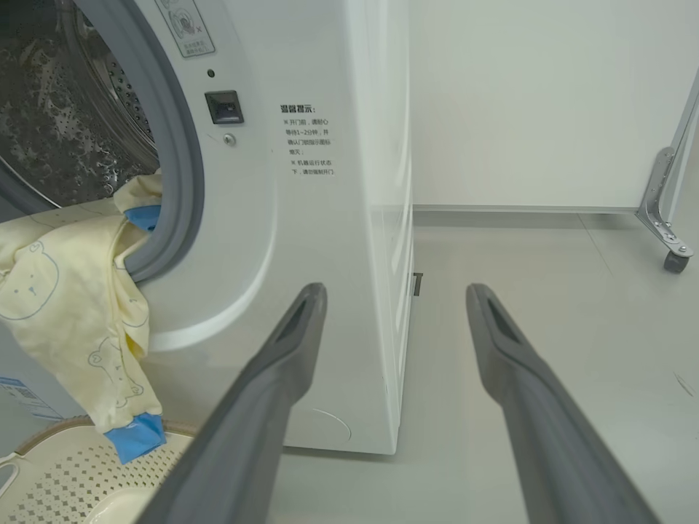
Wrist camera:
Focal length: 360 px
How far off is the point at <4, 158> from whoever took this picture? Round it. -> around 0.41 metres
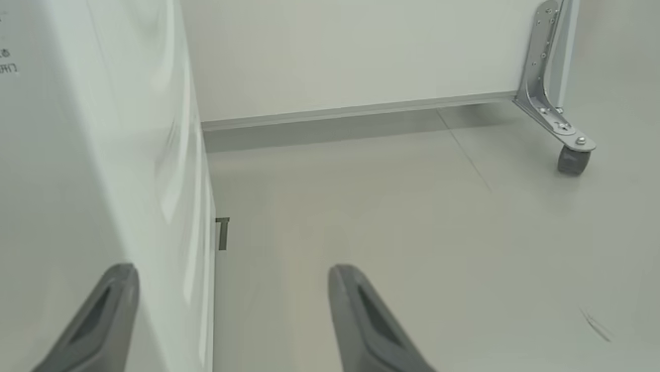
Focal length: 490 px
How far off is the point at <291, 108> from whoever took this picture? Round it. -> around 0.91 metres
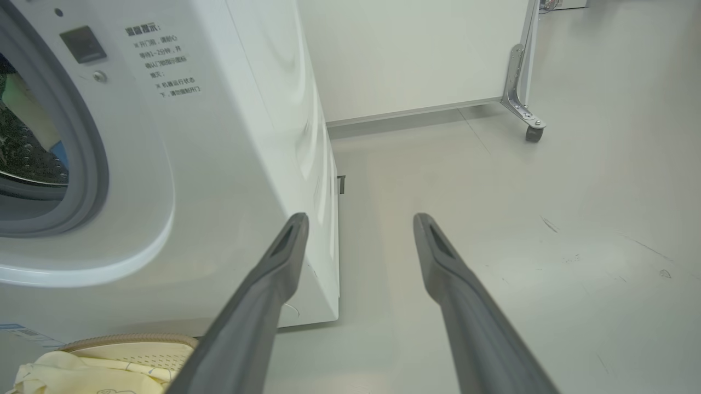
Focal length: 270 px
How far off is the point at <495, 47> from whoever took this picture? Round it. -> around 0.74 metres
